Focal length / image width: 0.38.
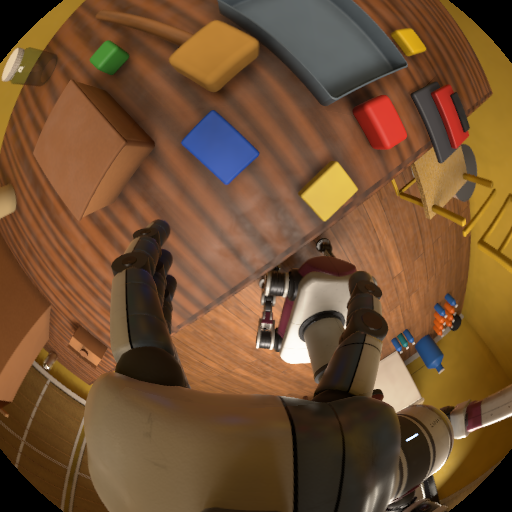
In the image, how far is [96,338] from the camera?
469mm

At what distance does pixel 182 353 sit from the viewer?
165.7 centimetres

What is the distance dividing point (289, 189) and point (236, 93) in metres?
0.173

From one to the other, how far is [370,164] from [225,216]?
0.264m

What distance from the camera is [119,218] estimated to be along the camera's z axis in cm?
29.2

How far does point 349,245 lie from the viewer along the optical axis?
1.161 meters

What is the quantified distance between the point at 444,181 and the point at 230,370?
230.9cm

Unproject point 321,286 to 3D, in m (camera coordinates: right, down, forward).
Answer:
(0.215, 0.100, 0.604)

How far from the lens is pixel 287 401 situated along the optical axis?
1.28 inches

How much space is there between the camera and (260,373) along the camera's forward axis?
185.7 centimetres

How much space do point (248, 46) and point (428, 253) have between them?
188.4 centimetres

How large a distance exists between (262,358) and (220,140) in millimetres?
1876

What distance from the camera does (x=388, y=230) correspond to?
1.115m

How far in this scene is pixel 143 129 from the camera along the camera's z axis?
0.225 metres

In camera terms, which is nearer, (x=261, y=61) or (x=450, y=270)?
(x=261, y=61)

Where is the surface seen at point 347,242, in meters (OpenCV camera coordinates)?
(0.591, -0.087, 1.150)

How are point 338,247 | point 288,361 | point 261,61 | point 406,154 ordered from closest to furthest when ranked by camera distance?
1. point 261,61
2. point 406,154
3. point 288,361
4. point 338,247

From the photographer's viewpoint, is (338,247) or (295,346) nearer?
(295,346)

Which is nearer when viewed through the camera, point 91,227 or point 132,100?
point 132,100

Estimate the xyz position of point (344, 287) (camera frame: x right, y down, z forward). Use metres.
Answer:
(0.305, 0.109, 0.612)

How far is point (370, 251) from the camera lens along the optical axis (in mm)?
1187

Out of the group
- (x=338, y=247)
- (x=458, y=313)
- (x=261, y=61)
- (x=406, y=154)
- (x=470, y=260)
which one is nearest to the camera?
(x=261, y=61)

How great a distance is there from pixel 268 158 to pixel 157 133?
0.593ft
